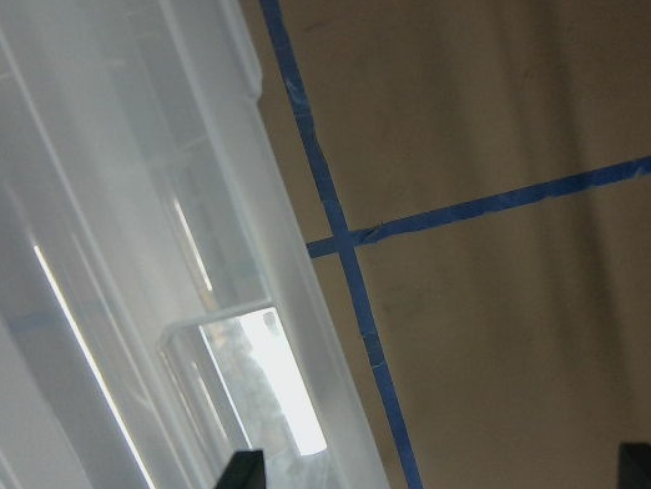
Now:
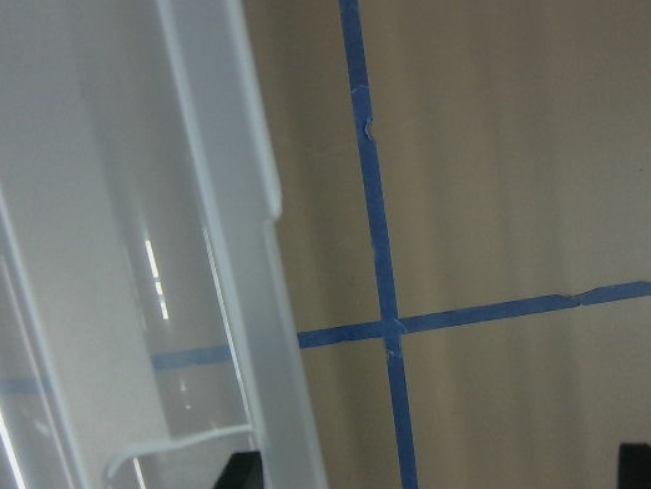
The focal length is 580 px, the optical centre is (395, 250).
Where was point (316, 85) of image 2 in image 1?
out of view
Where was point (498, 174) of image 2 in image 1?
out of view
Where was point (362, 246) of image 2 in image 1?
out of view
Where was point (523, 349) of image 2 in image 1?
out of view
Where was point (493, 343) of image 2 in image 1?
out of view
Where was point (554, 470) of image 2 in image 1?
out of view
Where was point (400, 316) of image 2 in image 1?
out of view
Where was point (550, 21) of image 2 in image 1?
out of view
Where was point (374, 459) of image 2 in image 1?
out of view
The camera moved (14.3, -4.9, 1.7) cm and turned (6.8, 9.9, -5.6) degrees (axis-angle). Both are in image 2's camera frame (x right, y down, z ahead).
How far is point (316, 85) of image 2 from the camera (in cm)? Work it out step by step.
In image 1: out of view, so can't triangulate
Estimated depth ≈ 30.6 cm
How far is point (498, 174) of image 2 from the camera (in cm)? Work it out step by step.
In image 1: out of view, so can't triangulate
Estimated depth ≈ 32.7 cm
